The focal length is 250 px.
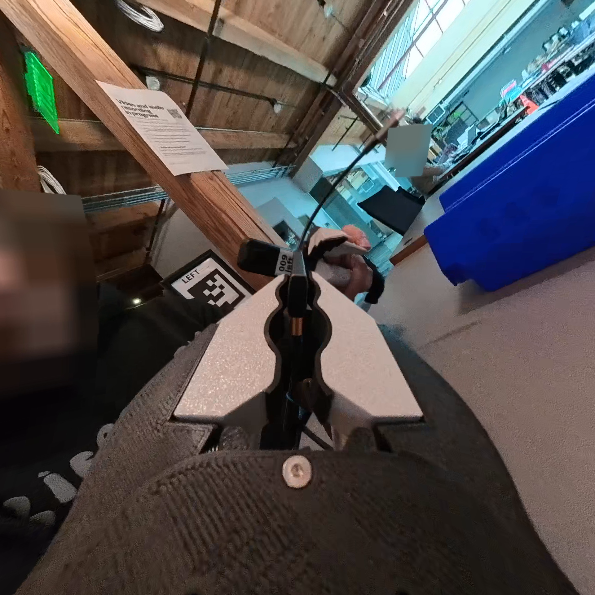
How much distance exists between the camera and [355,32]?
3.722 metres

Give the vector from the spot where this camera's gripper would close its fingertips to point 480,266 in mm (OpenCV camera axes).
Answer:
(193, -19, 111)

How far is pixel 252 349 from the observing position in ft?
0.272

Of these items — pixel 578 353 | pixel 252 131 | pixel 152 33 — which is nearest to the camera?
pixel 578 353

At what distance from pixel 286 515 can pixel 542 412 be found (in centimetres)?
17.5

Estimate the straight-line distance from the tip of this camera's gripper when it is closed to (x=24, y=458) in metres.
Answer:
0.372

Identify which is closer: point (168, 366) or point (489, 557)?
point (489, 557)

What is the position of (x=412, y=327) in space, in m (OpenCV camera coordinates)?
(0.160, 0.041, 0.347)

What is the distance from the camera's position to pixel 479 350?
21.8cm

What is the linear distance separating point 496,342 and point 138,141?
129.6cm

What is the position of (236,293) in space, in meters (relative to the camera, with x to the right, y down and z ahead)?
(-0.228, -0.015, 0.938)

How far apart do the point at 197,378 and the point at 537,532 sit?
15.6 centimetres

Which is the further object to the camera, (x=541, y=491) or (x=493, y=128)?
(x=493, y=128)

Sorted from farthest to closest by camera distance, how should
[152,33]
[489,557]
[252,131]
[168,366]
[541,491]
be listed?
1. [252,131]
2. [152,33]
3. [541,491]
4. [168,366]
5. [489,557]

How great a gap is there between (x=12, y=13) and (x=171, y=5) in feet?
4.779

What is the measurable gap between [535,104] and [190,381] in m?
6.164

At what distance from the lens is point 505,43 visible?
172.46 inches

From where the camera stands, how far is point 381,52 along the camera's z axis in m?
4.138

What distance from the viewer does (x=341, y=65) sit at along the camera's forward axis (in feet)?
14.376

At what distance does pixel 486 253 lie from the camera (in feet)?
0.836

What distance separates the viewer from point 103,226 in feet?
10.567

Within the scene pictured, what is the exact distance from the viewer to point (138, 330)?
416mm

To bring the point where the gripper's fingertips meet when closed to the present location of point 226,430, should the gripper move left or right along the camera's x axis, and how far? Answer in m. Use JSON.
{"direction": "left", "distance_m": 0.017}

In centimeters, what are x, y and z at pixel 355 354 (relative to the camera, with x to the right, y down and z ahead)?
(1.9, 1.9, 8.1)

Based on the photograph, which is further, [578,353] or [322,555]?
[578,353]

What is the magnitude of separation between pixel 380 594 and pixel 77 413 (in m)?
0.416

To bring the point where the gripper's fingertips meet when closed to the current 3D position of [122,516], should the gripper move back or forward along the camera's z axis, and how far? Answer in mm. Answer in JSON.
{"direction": "back", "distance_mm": 109}
